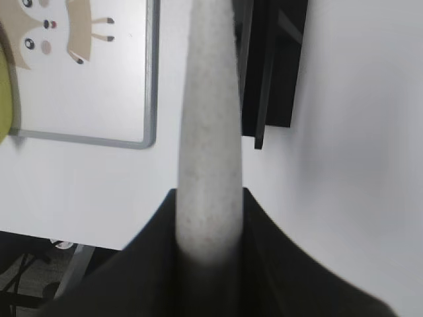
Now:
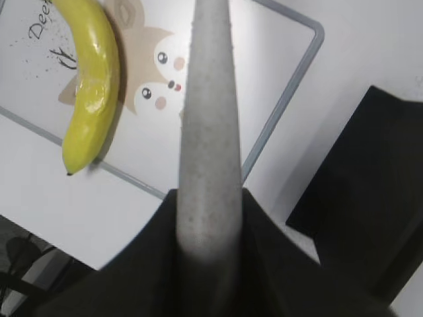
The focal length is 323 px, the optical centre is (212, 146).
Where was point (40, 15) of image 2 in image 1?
out of view
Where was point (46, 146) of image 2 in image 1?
out of view
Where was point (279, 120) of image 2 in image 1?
[159, 14]
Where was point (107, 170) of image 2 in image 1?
[31, 136]
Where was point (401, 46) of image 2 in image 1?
out of view
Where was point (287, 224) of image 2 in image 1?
hidden
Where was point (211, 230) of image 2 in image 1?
moved
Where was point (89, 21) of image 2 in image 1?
out of view
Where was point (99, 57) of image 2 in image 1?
out of view
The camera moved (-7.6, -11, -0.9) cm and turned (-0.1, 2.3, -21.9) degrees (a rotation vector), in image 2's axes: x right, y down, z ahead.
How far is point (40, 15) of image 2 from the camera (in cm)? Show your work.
In image 1: out of view, so can't triangulate
Depth ≈ 32.4 cm
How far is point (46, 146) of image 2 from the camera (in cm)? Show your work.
In image 1: out of view, so can't triangulate
Depth ≈ 35.7 cm
